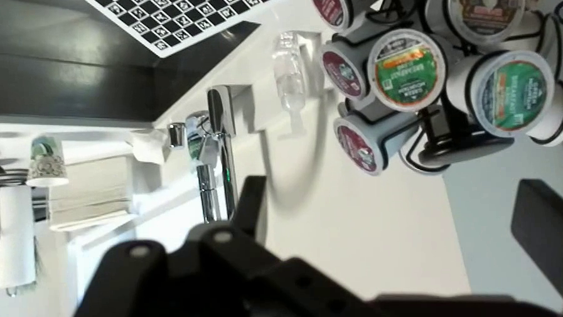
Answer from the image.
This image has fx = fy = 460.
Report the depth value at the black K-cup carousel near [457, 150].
About 30.7 centimeters.

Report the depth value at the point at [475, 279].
About 62.5 centimeters.

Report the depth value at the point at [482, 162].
About 69.9 centimeters.

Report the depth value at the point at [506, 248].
About 67.8 centimeters.

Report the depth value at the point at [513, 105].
About 25.6 centimeters.

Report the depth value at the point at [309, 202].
About 87.1 centimeters.

